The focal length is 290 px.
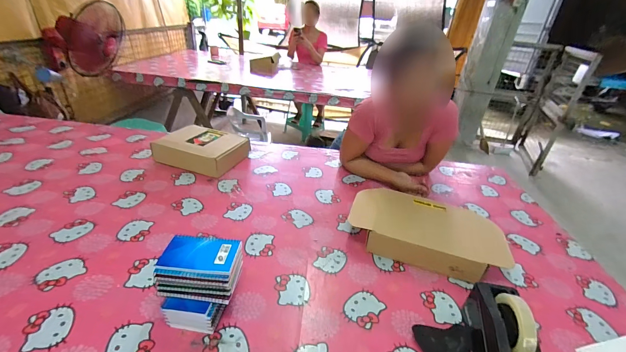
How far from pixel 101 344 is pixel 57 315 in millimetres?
116

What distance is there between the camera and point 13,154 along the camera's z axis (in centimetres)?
100.5

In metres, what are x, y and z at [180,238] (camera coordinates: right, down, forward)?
(-0.260, 0.123, 0.567)

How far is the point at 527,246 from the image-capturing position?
803 millimetres

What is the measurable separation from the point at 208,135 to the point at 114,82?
1.63 meters

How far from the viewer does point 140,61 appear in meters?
2.43

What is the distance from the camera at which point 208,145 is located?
1004 millimetres

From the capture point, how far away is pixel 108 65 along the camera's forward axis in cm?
197.2

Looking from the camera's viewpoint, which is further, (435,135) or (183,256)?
(435,135)

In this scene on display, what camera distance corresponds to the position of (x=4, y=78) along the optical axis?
1518mm

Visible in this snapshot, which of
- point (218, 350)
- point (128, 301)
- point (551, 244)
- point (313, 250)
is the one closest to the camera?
point (218, 350)

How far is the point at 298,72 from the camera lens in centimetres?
269.7

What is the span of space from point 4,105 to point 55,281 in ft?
5.29

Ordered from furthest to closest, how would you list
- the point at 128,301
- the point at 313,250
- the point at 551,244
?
the point at 551,244
the point at 313,250
the point at 128,301

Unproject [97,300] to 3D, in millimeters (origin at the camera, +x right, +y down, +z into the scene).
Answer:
(-423, 245, 566)

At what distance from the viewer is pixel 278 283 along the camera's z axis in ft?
2.07

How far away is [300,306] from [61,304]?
457 millimetres

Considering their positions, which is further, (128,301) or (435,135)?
(435,135)

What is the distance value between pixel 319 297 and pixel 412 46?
705 mm

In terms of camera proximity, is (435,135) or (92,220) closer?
(92,220)

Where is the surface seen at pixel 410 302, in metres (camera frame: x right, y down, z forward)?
(0.208, 0.271, 0.617)

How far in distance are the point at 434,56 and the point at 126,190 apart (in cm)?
98.9

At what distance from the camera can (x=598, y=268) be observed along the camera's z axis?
2.425ft
